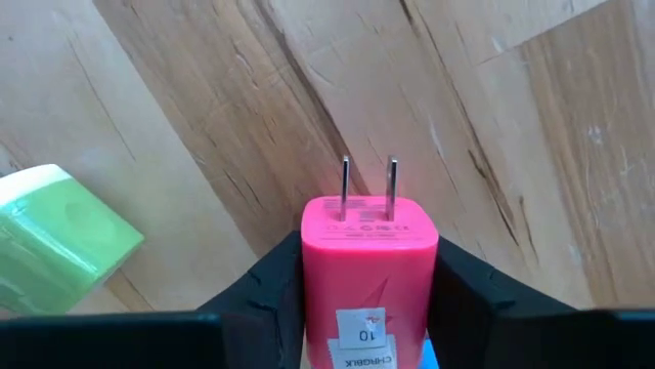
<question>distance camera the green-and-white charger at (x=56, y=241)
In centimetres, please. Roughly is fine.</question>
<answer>9 cm</answer>
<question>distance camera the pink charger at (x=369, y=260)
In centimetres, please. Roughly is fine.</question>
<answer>8 cm</answer>
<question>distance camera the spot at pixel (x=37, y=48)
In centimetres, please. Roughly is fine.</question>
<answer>9 cm</answer>
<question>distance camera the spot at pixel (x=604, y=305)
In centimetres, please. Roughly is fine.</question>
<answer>12 cm</answer>
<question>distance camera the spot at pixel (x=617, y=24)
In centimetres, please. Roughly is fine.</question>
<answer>9 cm</answer>
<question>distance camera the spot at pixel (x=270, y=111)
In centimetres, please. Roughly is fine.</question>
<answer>9 cm</answer>
